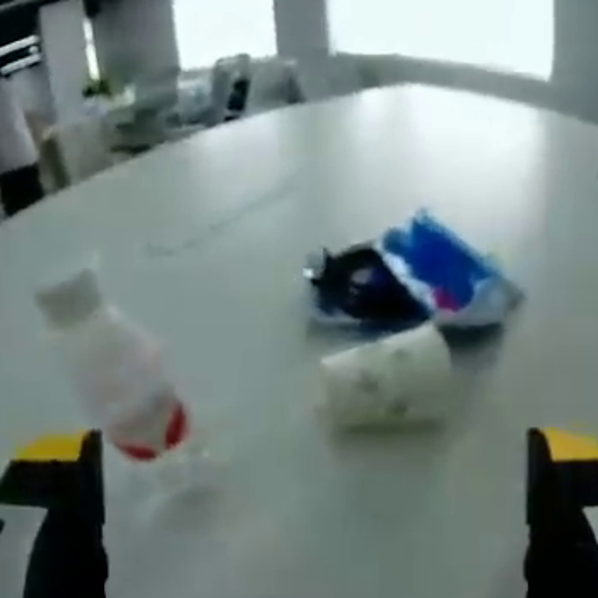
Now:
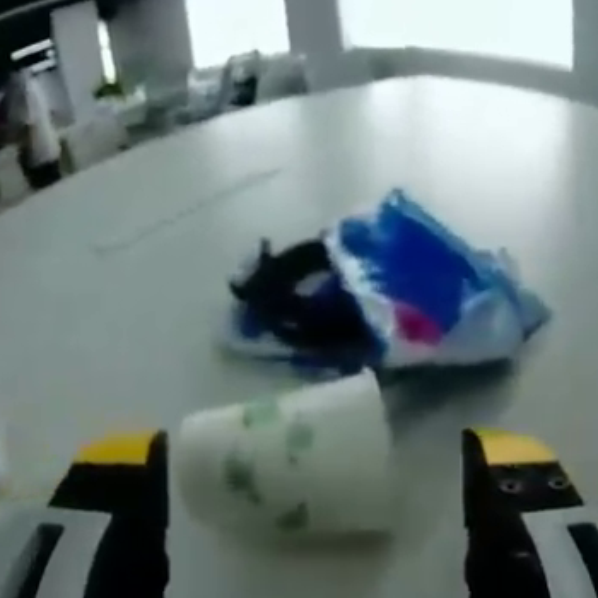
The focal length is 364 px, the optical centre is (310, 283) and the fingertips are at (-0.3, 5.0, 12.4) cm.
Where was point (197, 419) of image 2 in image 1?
[331, 358]
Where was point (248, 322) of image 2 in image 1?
[323, 303]
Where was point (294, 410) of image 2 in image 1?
[394, 345]
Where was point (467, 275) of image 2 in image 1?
[474, 268]
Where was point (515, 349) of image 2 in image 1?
[503, 317]
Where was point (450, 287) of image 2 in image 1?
[463, 276]
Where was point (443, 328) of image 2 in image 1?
[462, 301]
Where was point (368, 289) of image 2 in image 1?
[409, 277]
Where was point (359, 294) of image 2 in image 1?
[403, 280]
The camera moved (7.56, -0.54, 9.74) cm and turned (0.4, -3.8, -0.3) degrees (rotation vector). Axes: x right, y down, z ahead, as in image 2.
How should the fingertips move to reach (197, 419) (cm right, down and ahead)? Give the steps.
Match in image 1: (331, 358)
Lens distortion: noticeable, but triangulation still works here
Corrected for the turn = (331, 358) rotated by (-0.4, 3.8, 0.3) degrees = (355, 361)
Shift in x = 355 - 197 = 158 px
Pixels from centre = 355 - 310 = 45 px
Depth = (focal length * move right - pixels from centre * move ahead) / shift = (364 * 7.56 - 45 * 9.74) / 158 = (2751.84 - 438.3) / 158 = 2313.54 / 158 = 14.6 cm
Right of the camera ~ -5.0 cm
Down from the camera ~ 6.0 cm
Offset = (right, down, depth) - fingertips = (-5.0, 6.0, 14.6) - (-0.3, 5.0, 12.4) = (-4.7, 1.0, 2.2) cm
Between the fingers? no
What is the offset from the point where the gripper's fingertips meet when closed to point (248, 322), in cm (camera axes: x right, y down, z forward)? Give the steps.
Match in image 1: (323, 303)
Lens distortion: small
Corrected for the turn = (323, 303) rotated by (-0.4, 3.8, 0.3) degrees = (347, 306)
Shift in x = 347 - 248 = 99 px
Pixels from centre = 347 - 310 = 37 px
Depth = (focal length * move right - pixels from centre * move ahead) / shift = (364 * 7.56 - 37 * 9.74) / 99 = (2751.84 - 360.38) / 99 = 2391.46 / 99 = 24.2 cm
Right of the camera = (x - centre x) * depth / focal length = (248 - 310) * 24.2 / 364 = -4.1 cm
Down from the camera = (y - centre y) * depth / focal length = (322 - 283) * 24.2 / 364 = 2.6 cm
Offset = (right, down, depth) - fingertips = (-4.1, 2.6, 24.2) - (-0.3, 5.0, 12.4) = (-3.8, -2.4, 11.8) cm
Between the fingers? no
